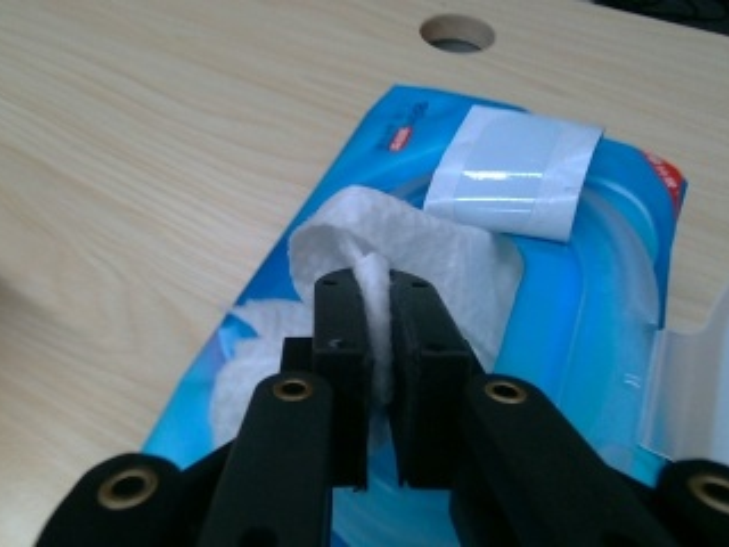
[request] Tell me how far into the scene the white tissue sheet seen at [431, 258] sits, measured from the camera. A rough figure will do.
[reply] 12 cm
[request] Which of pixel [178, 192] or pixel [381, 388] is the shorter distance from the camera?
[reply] Pixel [381, 388]
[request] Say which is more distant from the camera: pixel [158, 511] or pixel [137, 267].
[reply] Pixel [137, 267]
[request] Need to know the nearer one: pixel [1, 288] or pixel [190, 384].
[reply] Pixel [190, 384]
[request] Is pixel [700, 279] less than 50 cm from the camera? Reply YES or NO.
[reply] YES
